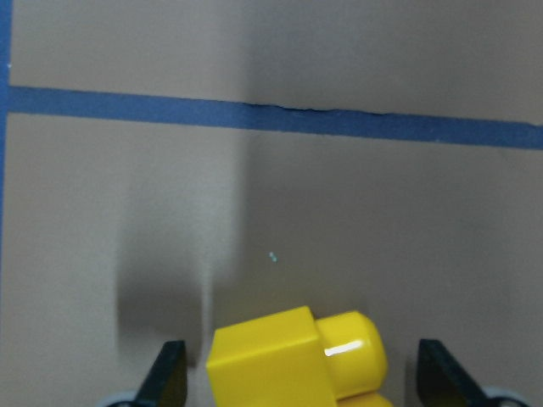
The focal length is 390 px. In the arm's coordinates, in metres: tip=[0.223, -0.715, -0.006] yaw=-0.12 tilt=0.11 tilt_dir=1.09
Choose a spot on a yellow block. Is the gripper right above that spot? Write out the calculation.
Yellow block: at (298, 355)
Going straight down, the gripper lands at: (304, 346)
Error right in the picture ≈ -0.005 m
Error up in the picture ≈ 0.010 m, after correcting for the viewing angle (in raw pixels, the point is below the landing spot)
Picture right, in the arm's axes = (cos(yaw), sin(yaw)) = (cos(-0.12), sin(-0.12)) = (0.993, -0.120)
Picture up, in the arm's axes = (-sin(yaw), cos(yaw)) = (0.120, 0.993)
Move = error right · picture right + error up · picture up = -0.005 · (0.993, -0.120) + 0.010 · (0.120, 0.993) = (-0.004, 0.011) m
Goal = tip + move = (0.223, -0.715) + (-0.004, 0.011) = (0.219, -0.704) m
Distance to move = √((-0.004)² + 0.011²) = 0.012 m
Lined up (within 0.02 m)? 0.012 < 0.02, so yes
